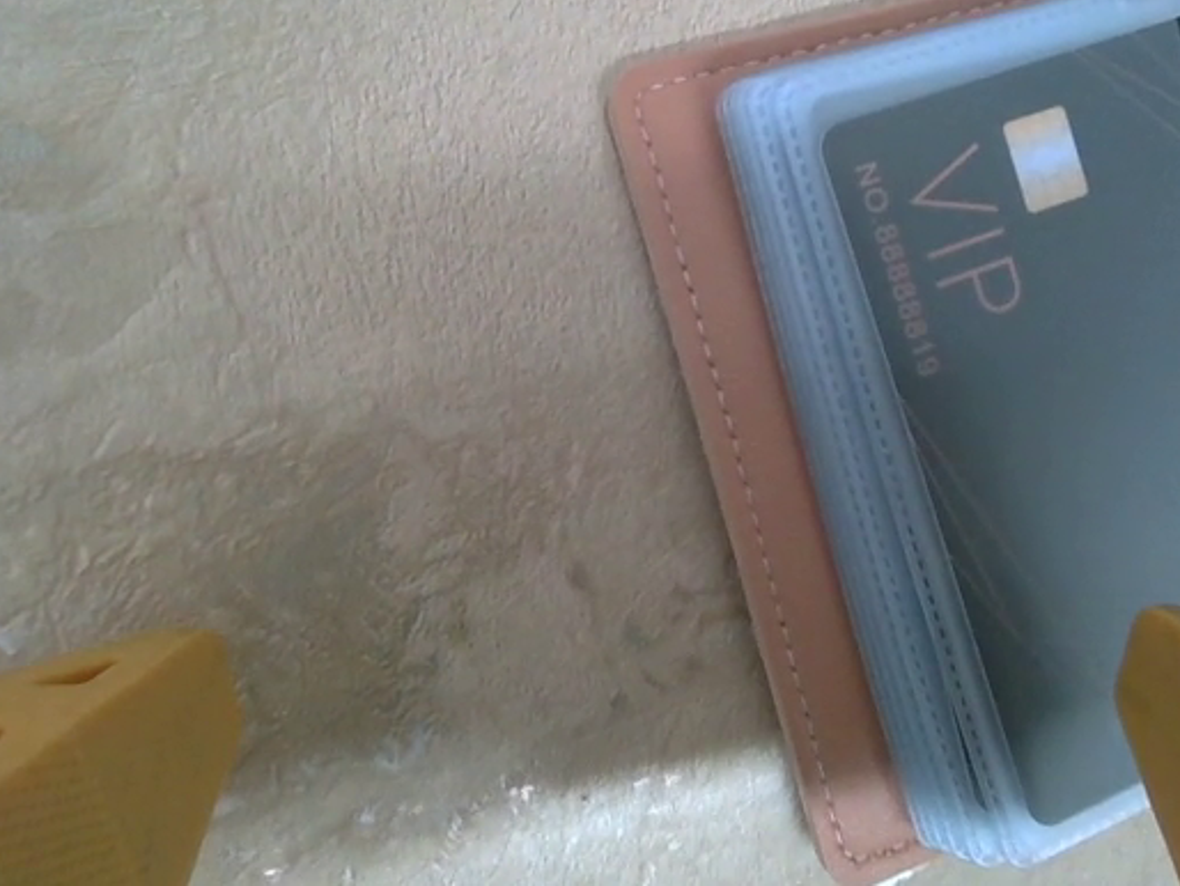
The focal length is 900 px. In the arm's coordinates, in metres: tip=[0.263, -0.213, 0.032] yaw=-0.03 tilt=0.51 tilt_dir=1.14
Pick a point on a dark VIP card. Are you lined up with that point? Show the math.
Dark VIP card: pixel (1082, 451)
Spot straight below the gripper: (637, 608)
Gap right in the image ~ 0.050 m
Gap up in the image ~ 0.020 m
Image right, in the arm's axes = (cos(yaw), sin(yaw)) = (cos(-0.03), sin(-0.03)) = (1.000, -0.030)
Image up, in the arm's axes = (-sin(yaw), cos(yaw)) = (0.030, 1.000)
Move = gap right * image right + gap up * image up = 0.050 * (1.000, -0.030) + 0.020 * (0.030, 1.000) = (0.051, 0.018) m
Goal = tip + move = (0.263, -0.213) + (0.051, 0.018) = (0.314, -0.195) m
Length of the move = sqrt(0.051**2 + 0.018**2) = 0.054 m
Lined up (within 0.02 m)? 0.054 >= 0.02, so no
